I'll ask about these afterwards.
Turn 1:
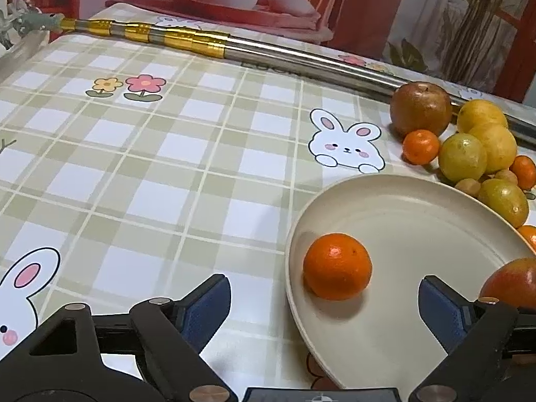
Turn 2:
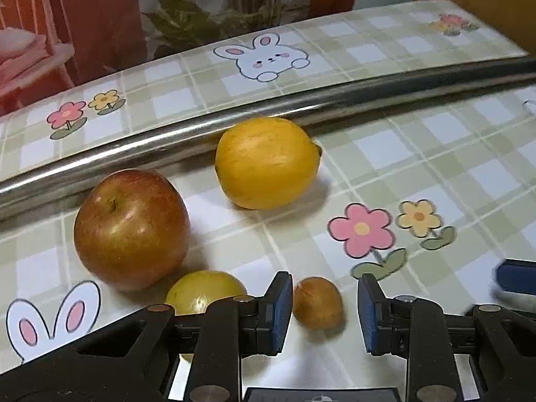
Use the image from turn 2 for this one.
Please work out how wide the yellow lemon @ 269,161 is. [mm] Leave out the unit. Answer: 63
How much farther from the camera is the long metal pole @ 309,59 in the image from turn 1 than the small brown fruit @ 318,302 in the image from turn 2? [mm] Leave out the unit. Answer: 245
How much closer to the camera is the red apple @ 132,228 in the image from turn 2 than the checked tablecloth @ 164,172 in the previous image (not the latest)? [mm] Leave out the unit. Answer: 96
